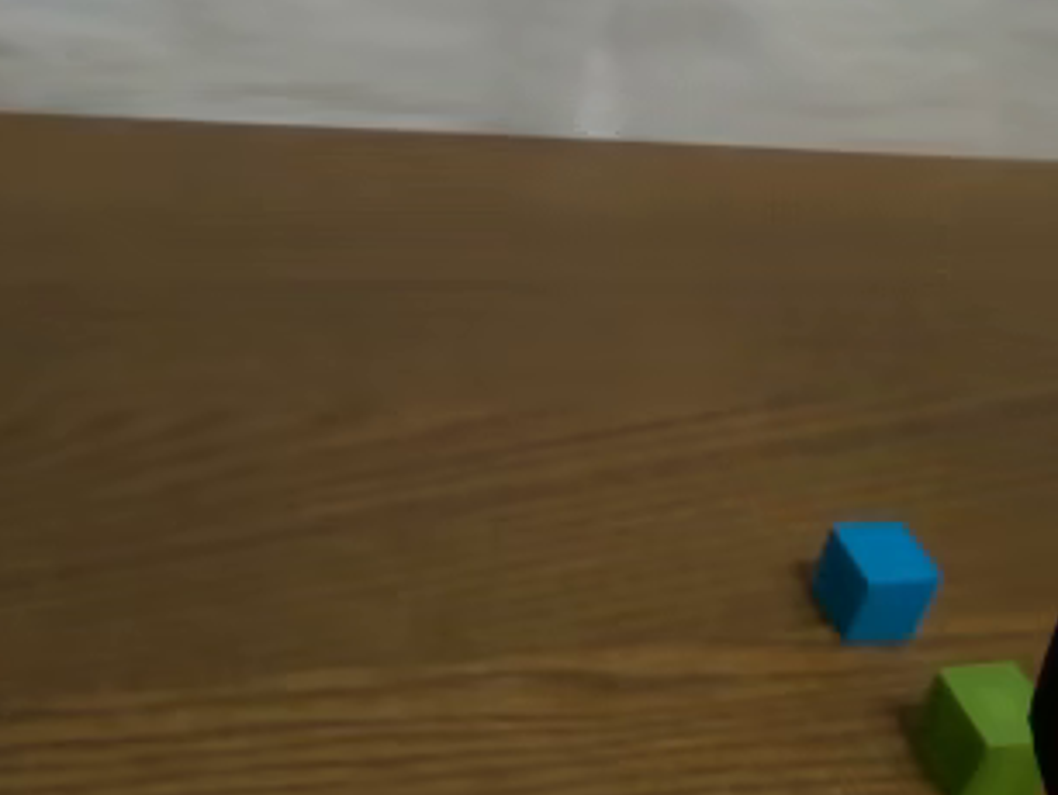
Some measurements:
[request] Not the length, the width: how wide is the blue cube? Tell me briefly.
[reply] Around 3.9 cm, I'd say.
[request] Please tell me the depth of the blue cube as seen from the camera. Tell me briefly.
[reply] 34.6 cm.
